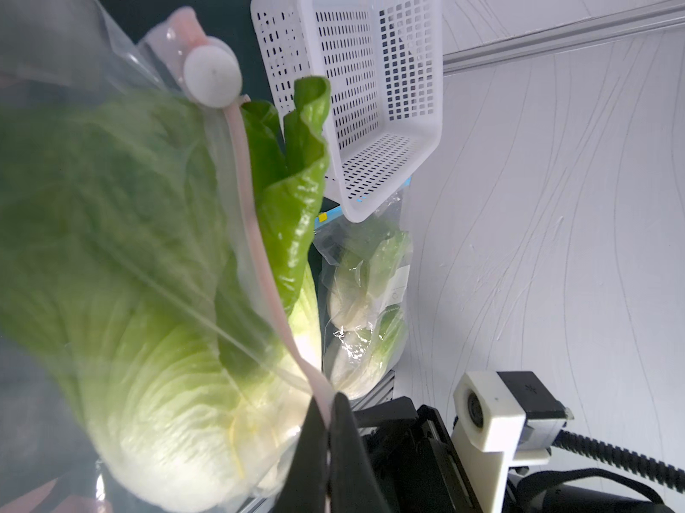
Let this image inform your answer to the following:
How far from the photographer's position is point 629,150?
538mm

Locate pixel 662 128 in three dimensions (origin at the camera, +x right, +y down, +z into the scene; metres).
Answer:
(0.546, -0.207, 0.515)

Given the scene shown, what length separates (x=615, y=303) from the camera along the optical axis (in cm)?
55.1

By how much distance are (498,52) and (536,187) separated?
0.953 feet

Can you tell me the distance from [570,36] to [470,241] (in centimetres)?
40.9

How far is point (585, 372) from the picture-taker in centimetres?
57.5

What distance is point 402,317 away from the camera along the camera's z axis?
0.51 m

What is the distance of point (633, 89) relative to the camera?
0.53 meters

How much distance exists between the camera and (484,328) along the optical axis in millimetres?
673

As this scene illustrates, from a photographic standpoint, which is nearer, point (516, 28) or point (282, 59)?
point (282, 59)

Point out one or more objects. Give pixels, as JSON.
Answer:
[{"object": "white slider", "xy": [212, 77]}]

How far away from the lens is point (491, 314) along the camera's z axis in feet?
2.18

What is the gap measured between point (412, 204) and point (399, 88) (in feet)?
0.98

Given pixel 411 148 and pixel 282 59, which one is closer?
pixel 282 59

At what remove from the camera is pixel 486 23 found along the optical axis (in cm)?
57.1

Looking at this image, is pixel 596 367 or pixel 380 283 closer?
pixel 380 283

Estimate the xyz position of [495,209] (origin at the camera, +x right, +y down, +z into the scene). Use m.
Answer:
(0.339, -0.100, 0.660)

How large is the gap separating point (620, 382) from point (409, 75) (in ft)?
2.10
